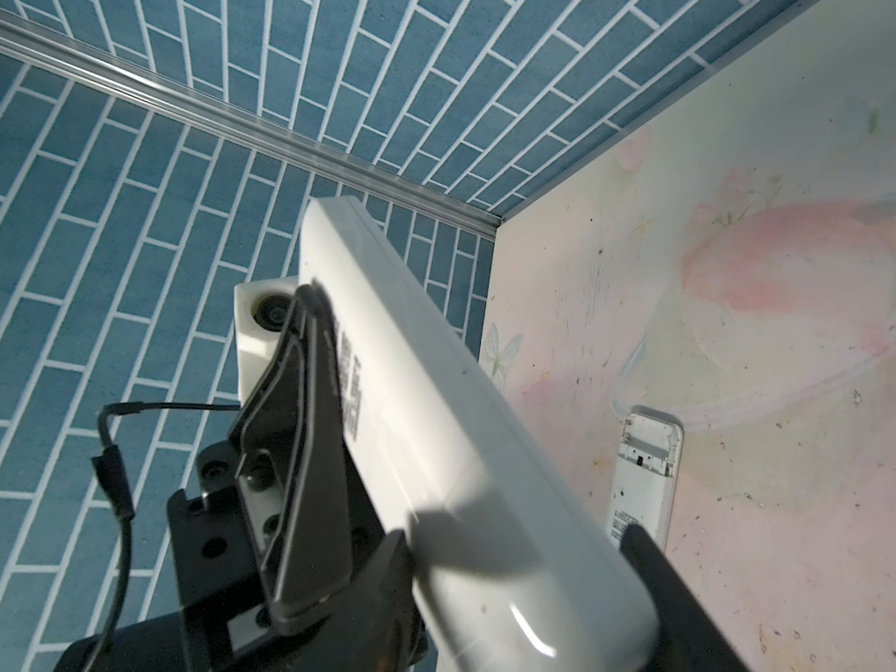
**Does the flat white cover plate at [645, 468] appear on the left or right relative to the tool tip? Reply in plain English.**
In this image, the flat white cover plate at [645, 468] sits on the gripper's right.

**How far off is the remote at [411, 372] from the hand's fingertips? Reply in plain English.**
The remote at [411, 372] is located 4.0cm from the end effector's fingertips.

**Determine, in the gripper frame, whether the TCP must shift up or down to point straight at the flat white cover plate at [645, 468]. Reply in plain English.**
To aim directly at the flat white cover plate at [645, 468], the end effector must shift, in its own frame, down.

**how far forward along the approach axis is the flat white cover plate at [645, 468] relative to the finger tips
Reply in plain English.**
The axial distance from the jaws to the flat white cover plate at [645, 468] is 19.6cm.

